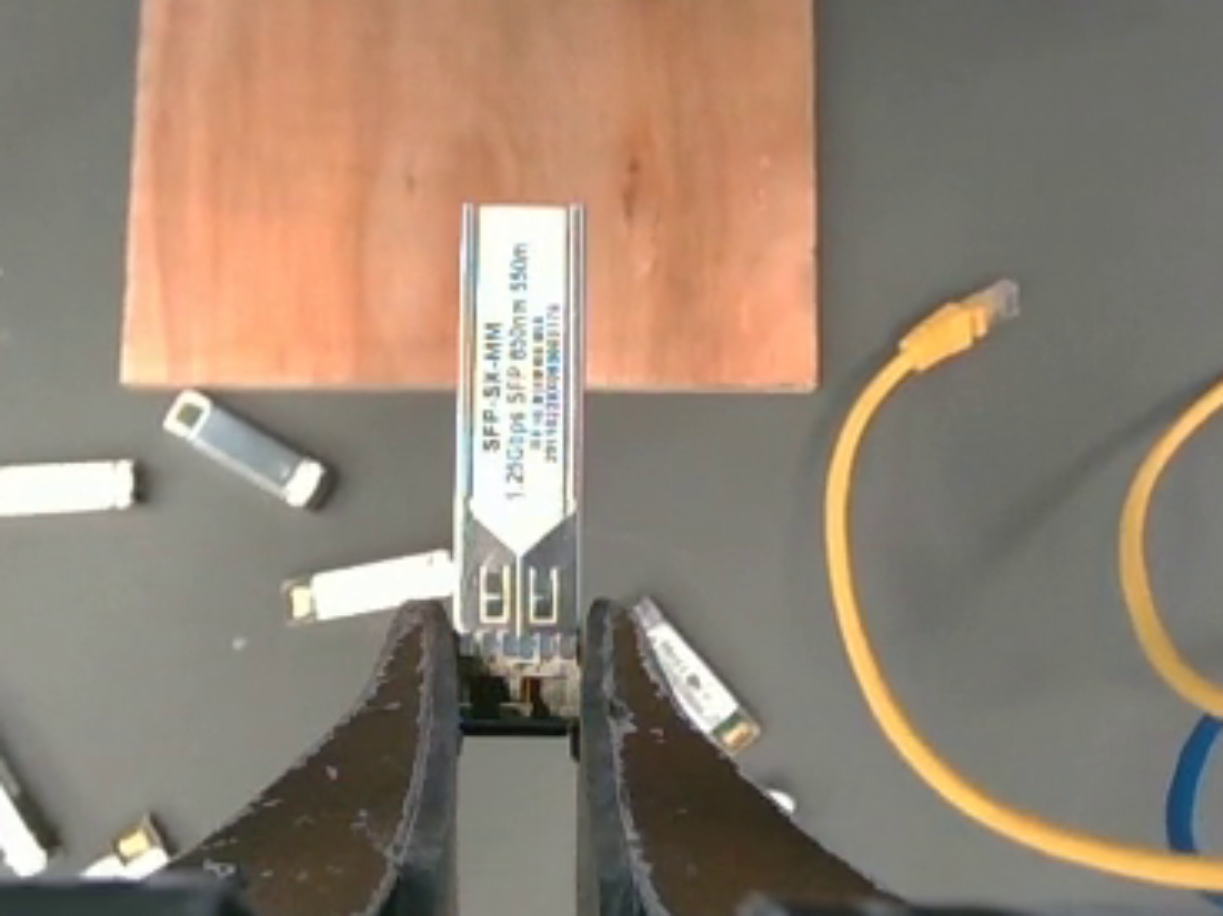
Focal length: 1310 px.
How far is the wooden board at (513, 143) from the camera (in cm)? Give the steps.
Real span ≈ 21.9 cm
Endpoints: (138, 143), (811, 143)
Span in the image = 811 − 138 = 673 px
Depth = focal length × real span / span in the image = 1310 × 21.9 / 673 = 42.6 cm
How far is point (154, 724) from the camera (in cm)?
41.5
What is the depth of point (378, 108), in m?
0.425
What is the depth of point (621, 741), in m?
0.100
